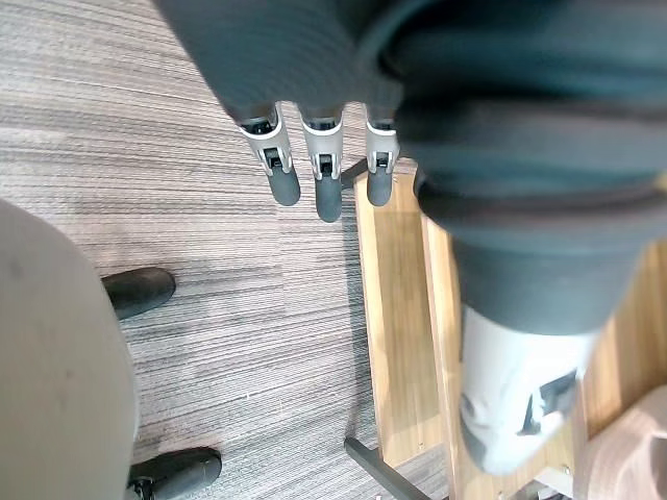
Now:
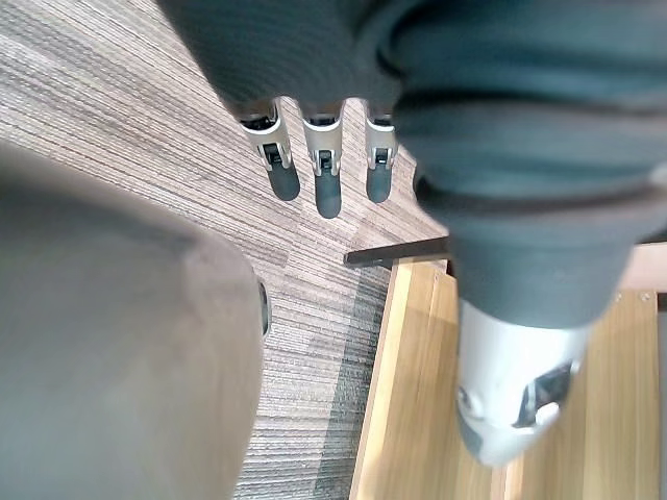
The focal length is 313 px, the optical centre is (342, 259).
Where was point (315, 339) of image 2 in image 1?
[316, 256]
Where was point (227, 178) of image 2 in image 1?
[207, 165]
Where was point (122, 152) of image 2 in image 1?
[134, 177]
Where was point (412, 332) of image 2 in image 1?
[380, 230]
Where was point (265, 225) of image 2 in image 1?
[247, 189]
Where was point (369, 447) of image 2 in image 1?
[369, 312]
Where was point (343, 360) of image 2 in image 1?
[343, 265]
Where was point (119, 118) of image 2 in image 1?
[120, 155]
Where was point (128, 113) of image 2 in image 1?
[124, 148]
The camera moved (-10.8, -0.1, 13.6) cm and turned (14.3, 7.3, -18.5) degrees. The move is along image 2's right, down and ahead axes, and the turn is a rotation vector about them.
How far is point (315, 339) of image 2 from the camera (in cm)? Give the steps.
Match in image 1: (316, 256)
Lens distortion: small
Without the rotation = (316, 256) rotated by (-14.3, -7.3, 18.5) degrees = (264, 320)
Parallax in x = 264 - 315 = -51 px
Pixels from centre = 264 - 342 = -78 px
Depth = (focal length * move right - pixels from centre * move ahead) / parallax = (313 * (-10.8) - (-78) * 13.6) / (-51) = (-3380.4 - (-1060.8)) / (-51) = -2319.6 / (-51) = 45.5 cm
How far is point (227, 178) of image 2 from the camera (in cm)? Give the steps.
Match in image 1: (207, 165)
Lens distortion: small
Without the rotation = (207, 165) rotated by (-14.3, -7.3, 18.5) degrees = (192, 198)
Parallax in x = 192 - 227 = -35 px
Pixels from centre = 192 - 342 = -150 px
Depth = (focal length * move right - pixels from centre * move ahead) / parallax = (313 * (-10.8) - (-150) * 13.6) / (-35) = (-3380.4 - (-2040)) / (-35) = -1340.4 / (-35) = 38.3 cm
